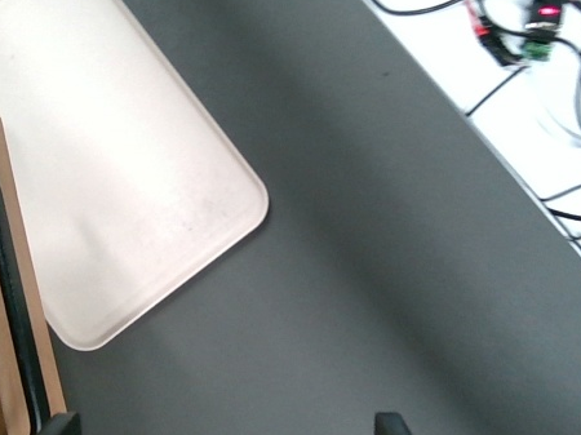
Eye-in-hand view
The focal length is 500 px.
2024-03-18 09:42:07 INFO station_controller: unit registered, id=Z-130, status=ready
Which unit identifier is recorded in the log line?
Z-130

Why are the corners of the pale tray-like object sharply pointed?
They are not pointed; they are rounded.

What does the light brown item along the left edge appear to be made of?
It appears to be wood.

Distance of the point seen at (13, 297) relative to the spot at (356, 40)?
Somewhere around 0.442 m.

Which is farther out, the point seen at (13, 297) or the spot at (56, 243)?
Probably the spot at (56, 243).

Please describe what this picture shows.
The picture shows a pale tray-like object with rounded corners on a dark grey surface, with a wood-coloured edge at the left and cables against a bright white area at the upper right.

